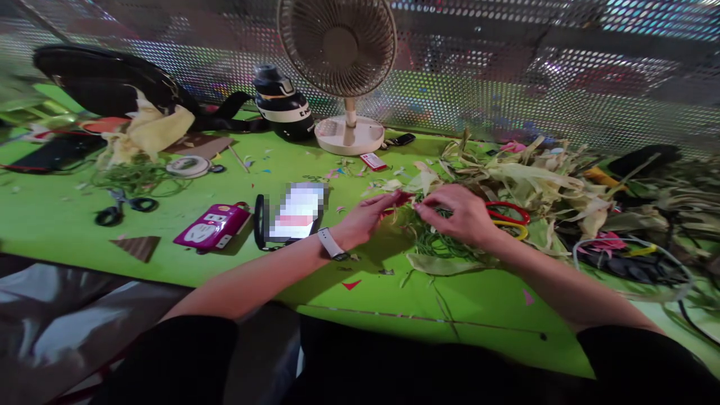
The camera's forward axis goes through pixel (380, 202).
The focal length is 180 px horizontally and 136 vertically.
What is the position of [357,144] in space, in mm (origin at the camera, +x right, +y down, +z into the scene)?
(-58, -197, 451)

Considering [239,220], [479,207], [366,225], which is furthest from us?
[239,220]

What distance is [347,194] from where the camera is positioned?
391 millimetres

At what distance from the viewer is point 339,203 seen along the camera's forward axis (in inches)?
14.78

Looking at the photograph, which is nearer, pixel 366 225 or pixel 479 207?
pixel 479 207

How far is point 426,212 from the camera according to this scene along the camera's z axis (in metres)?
0.240

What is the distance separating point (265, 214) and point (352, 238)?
0.208 meters

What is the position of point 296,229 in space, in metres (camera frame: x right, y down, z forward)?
(-0.158, 0.067, 0.332)

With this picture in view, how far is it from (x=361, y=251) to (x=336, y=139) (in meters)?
0.377

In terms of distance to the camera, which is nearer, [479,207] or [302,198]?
[479,207]

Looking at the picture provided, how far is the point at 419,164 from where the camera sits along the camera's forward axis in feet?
1.435

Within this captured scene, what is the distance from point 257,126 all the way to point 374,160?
1.203 ft

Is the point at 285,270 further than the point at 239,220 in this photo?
No

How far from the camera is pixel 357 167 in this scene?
439 mm

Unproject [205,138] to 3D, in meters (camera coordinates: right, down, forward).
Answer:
(-0.463, -0.225, 0.467)

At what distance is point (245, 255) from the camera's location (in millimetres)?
298

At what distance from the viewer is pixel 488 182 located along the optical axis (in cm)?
42.0

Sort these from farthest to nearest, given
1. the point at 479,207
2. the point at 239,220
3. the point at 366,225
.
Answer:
1. the point at 239,220
2. the point at 366,225
3. the point at 479,207

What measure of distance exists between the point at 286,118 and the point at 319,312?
51.3 centimetres

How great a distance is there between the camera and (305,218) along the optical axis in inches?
13.96

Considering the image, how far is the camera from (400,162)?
0.467m

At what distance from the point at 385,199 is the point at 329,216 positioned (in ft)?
0.472

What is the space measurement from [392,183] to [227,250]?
13.06 inches
